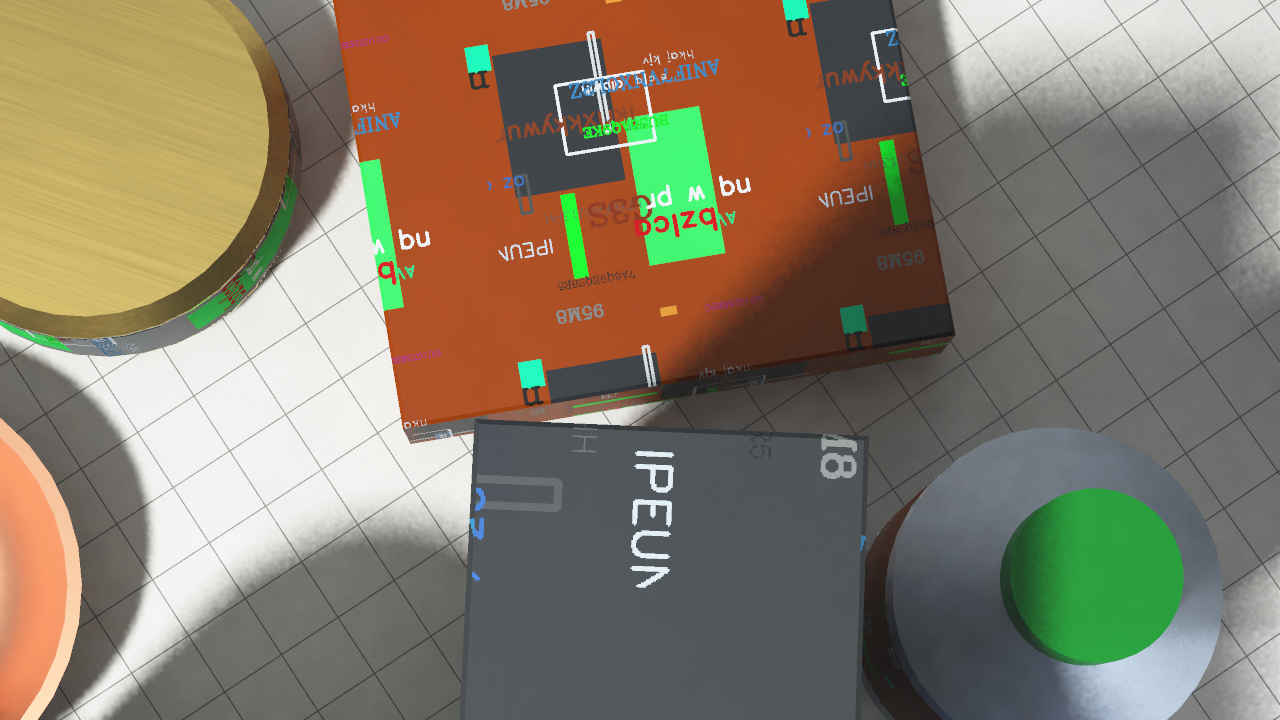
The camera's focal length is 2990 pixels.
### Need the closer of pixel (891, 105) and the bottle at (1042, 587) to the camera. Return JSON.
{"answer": "bottle at (1042, 587)"}

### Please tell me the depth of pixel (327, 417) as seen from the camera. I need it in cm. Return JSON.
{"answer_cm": 65.9}

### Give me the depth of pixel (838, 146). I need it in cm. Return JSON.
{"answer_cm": 64.0}

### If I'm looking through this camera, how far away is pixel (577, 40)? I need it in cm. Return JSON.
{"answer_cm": 64.2}

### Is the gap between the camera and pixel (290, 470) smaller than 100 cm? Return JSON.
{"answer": true}

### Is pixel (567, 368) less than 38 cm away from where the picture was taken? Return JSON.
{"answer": false}

